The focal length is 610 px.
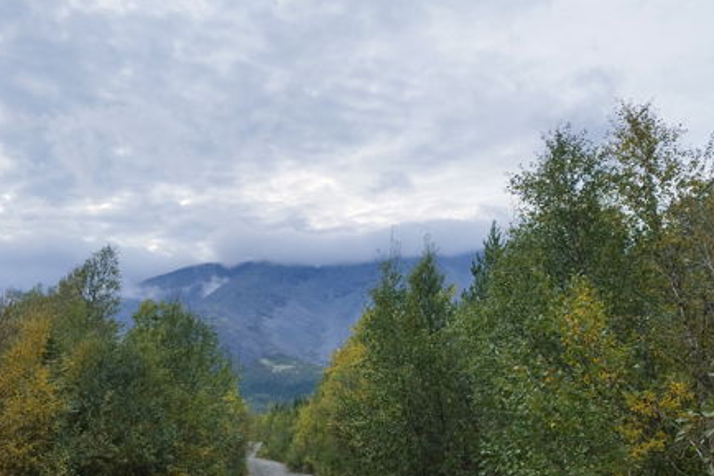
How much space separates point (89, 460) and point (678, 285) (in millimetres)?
23153

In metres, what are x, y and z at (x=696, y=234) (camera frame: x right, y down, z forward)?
(6.78, -0.05, 12.32)

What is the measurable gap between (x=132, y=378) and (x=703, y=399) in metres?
24.9

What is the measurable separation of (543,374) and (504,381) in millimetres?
1452

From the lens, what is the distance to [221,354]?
1910 inches

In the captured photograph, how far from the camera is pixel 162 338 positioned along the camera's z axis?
4029cm

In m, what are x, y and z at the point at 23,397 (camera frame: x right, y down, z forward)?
(-13.03, 6.25, 23.09)

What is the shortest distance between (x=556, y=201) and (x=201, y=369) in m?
29.7

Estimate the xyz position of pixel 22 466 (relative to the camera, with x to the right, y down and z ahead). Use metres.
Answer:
(-13.15, 8.99, 23.06)

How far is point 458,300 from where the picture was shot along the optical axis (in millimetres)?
31930

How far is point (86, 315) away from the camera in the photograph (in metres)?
42.6

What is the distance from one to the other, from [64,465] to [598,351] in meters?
21.6

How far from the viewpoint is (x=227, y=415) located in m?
45.4

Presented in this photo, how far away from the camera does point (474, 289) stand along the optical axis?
3366cm

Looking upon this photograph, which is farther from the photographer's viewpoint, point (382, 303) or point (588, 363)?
point (382, 303)

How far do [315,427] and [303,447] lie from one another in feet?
36.6

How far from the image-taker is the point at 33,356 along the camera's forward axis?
2423 centimetres

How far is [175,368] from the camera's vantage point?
3801 cm

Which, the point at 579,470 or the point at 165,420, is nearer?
the point at 579,470

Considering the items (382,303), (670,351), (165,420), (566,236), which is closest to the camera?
(670,351)

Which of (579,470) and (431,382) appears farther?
(431,382)

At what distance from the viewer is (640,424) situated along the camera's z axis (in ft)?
34.8

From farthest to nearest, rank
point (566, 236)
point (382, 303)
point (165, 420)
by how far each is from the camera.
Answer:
point (165, 420) → point (382, 303) → point (566, 236)
